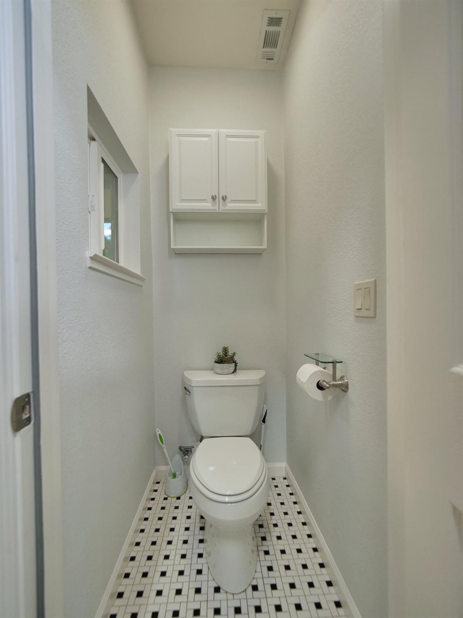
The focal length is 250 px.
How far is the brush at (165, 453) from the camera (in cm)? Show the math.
Edges: (157, 428), (174, 477)
Actual size parallel to the image plane ≈ 33.5 cm
Size in pixels = √((174 - 157)² + (477 - 428)²) = 52 px
Depth = focal length × actual size / size in pixels = 250 × 33.5 / 52 = 161.1 cm
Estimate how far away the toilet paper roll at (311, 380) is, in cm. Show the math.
Edges: (296, 379), (332, 379)
Actual size parallel to the image plane ≈ 13.8 cm
Size in pixels = 332 - 296 = 36 px
Depth = focal length × actual size / size in pixels = 250 × 13.8 / 36 = 95.8 cm
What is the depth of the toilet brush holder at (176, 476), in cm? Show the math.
Edges: (177, 454), (175, 498)
Actual size parallel to the image plane ≈ 27.8 cm
Size in pixels = √((177 - 175)² + (498 - 454)²) = 44 px
Depth = focal length × actual size / size in pixels = 250 × 27.8 / 44 = 158.0 cm
